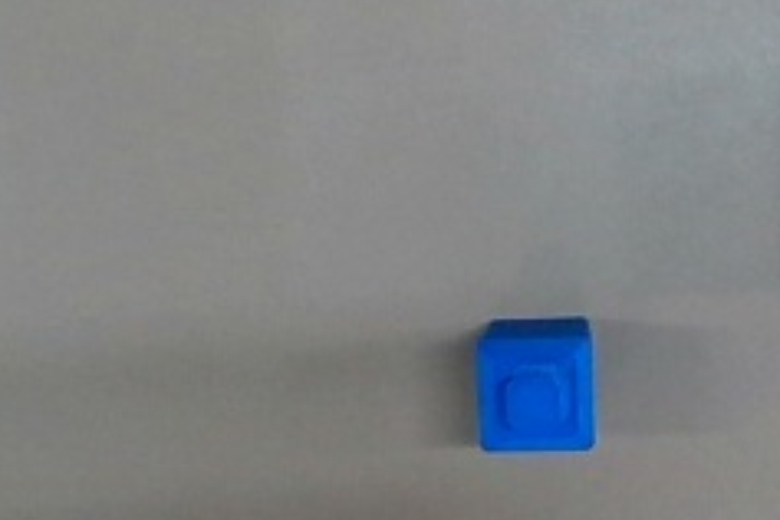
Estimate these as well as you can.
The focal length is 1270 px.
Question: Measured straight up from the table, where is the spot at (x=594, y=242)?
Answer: Roughly 0.0 centimetres

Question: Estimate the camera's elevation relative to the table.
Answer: Roughly 57.1 centimetres

